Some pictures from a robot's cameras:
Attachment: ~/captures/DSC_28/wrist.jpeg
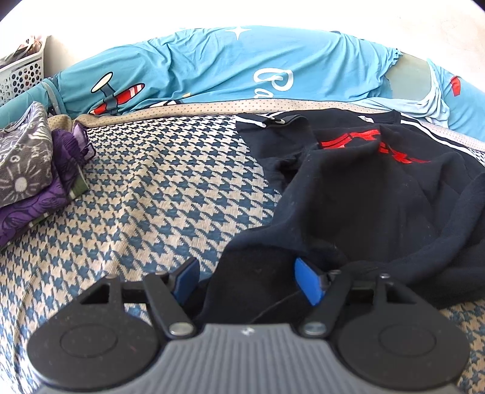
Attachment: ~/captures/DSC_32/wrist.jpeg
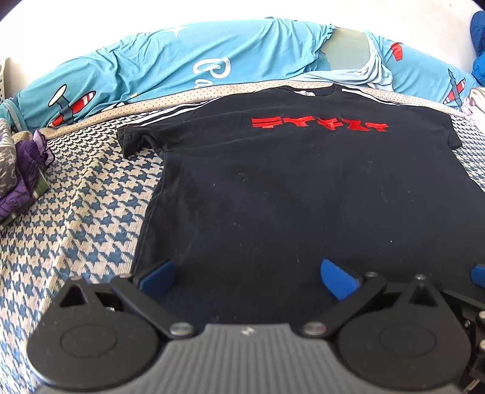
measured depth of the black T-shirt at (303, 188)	19.9 cm.
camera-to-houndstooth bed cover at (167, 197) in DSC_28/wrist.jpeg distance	24.1 cm.
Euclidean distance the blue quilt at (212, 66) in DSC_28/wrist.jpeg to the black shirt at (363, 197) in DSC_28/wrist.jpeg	37.6 cm.
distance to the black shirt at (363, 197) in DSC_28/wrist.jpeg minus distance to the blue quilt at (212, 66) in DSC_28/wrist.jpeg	-18.4 cm.
